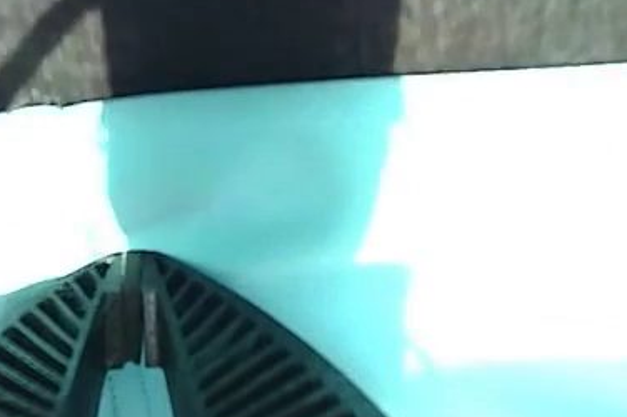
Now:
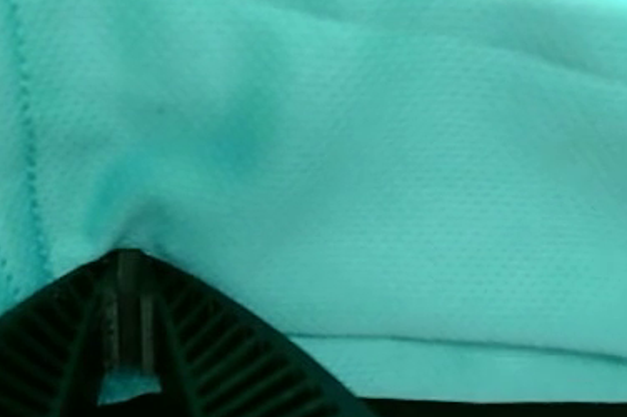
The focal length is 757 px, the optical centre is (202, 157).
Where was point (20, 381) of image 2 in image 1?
on the gripper
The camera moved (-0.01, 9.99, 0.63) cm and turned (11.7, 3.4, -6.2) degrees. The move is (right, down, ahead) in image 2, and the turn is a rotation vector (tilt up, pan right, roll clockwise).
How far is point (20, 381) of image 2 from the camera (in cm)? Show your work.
In image 1: it moves with the camera, so can't triangulate
Estimated depth ≈ 9.4 cm
